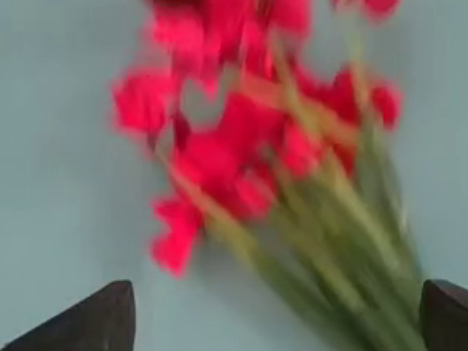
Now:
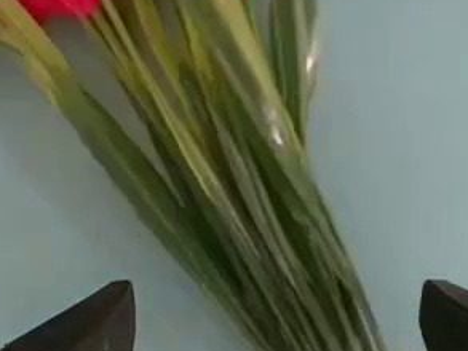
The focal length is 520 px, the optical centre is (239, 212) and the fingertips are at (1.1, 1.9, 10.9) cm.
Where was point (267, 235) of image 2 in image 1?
[403, 334]
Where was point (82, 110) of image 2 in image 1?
[269, 268]
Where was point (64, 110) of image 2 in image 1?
[257, 269]
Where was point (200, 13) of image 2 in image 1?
[334, 202]
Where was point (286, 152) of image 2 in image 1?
[400, 271]
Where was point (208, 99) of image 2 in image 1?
[342, 246]
